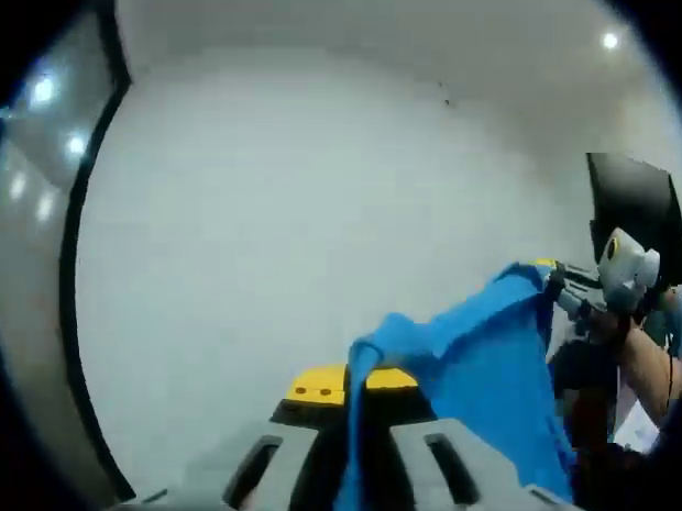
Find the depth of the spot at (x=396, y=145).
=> ~0.758 metres
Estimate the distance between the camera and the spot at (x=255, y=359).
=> ~0.503 metres
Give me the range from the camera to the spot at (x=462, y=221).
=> ~0.811 metres
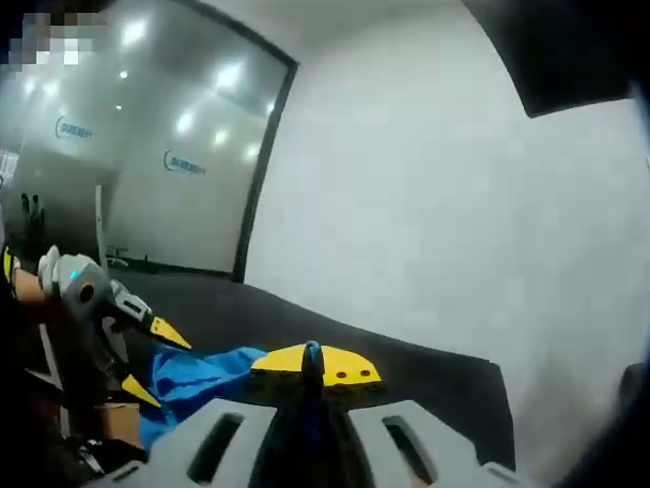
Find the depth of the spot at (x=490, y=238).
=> ~0.547 metres
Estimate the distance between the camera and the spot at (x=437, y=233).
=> ~0.656 metres
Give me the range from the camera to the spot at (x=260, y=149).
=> ~1.241 metres
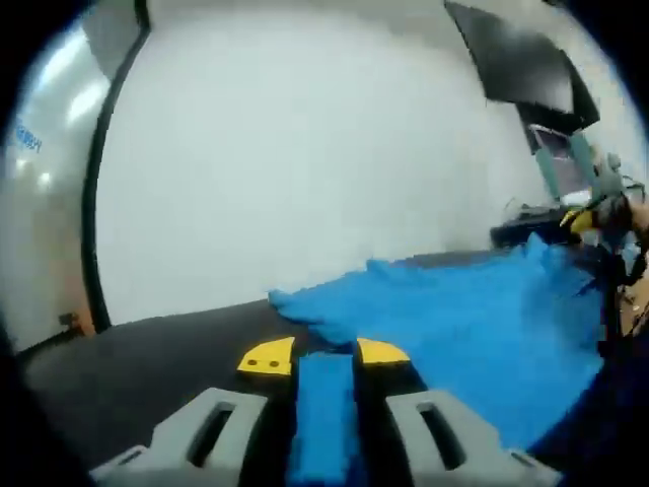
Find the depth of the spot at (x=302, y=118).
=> ~0.700 metres
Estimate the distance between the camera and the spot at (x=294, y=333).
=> ~0.317 metres
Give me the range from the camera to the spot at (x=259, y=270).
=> ~0.620 metres
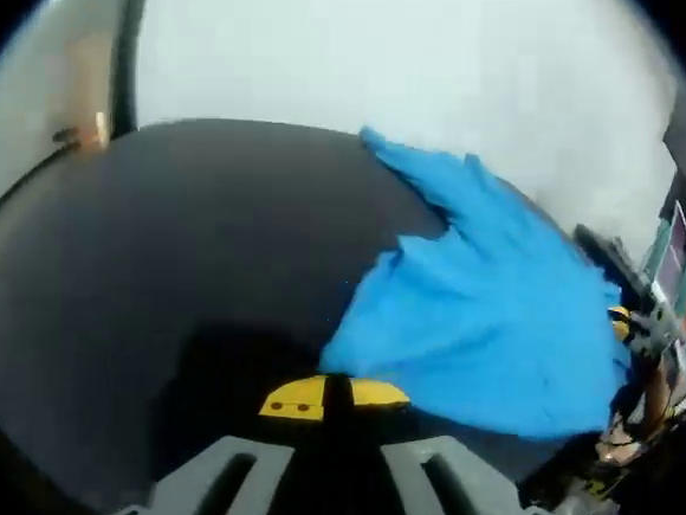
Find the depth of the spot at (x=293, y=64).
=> ~0.455 metres
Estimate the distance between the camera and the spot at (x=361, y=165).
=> ~0.378 metres
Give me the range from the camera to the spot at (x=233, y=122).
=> ~0.481 metres
